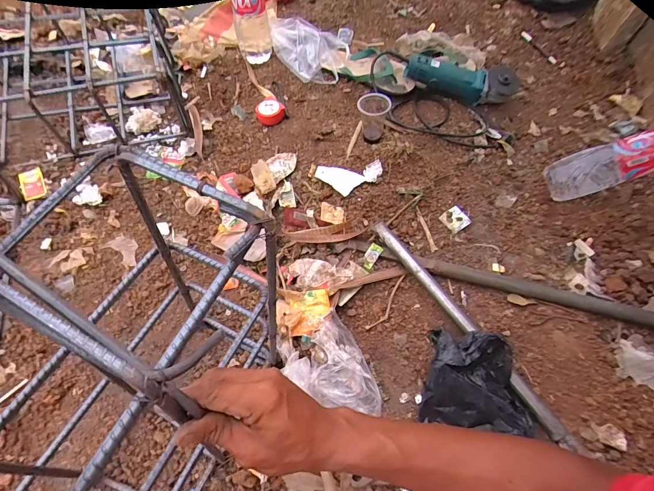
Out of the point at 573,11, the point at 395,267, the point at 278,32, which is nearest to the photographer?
the point at 395,267

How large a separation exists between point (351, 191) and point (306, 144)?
0.572 feet

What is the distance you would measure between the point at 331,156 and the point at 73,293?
57.2 centimetres

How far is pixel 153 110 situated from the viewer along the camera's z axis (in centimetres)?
85.3

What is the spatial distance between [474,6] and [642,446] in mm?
1249

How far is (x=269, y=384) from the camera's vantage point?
11.06 inches

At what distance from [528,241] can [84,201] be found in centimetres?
89.3

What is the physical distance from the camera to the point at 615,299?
66.6 cm

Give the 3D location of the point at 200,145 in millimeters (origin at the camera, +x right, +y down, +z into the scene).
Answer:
(-283, -222, 801)

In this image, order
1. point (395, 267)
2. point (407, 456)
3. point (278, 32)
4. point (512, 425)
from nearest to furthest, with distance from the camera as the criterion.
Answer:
point (407, 456), point (512, 425), point (395, 267), point (278, 32)

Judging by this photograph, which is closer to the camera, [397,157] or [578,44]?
[397,157]

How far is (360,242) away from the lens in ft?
2.308

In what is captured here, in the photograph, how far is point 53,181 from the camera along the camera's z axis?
2.418 ft

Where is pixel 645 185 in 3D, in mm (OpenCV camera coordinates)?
(699, -131, 791)

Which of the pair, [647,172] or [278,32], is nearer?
[647,172]

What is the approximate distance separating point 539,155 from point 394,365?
0.626 metres

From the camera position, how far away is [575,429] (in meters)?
0.548

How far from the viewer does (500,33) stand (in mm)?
1080

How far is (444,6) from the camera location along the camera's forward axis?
1164 millimetres

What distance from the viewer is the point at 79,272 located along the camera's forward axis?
2.100 ft

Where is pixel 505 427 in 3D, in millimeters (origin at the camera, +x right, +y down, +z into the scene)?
(265, 269, 533)

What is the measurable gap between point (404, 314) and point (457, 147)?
0.459 m

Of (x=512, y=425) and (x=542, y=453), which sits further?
(x=512, y=425)
